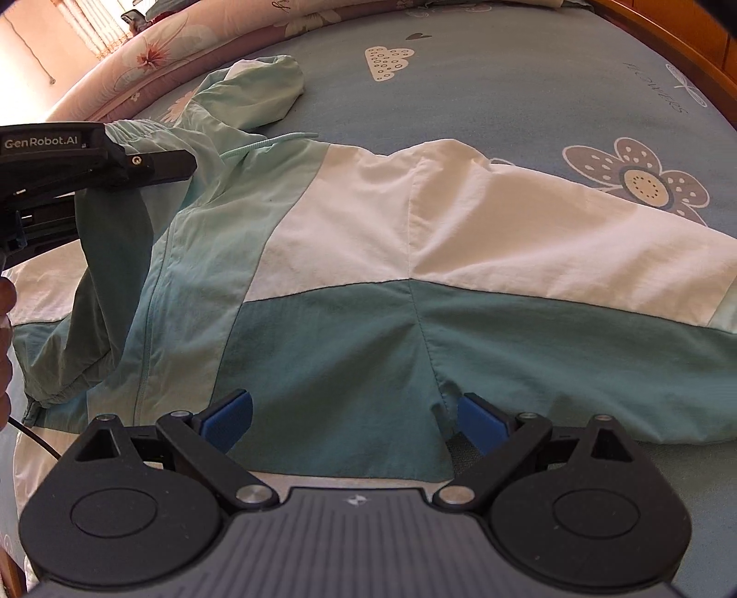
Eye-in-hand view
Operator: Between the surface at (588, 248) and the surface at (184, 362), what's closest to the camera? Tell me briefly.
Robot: The surface at (588, 248) sits closer.
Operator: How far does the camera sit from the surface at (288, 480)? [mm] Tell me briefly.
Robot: 184 mm or so.
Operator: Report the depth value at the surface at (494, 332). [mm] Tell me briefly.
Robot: Estimated at 181 mm.
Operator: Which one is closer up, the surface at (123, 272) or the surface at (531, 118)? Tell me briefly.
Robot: Should be the surface at (123, 272).
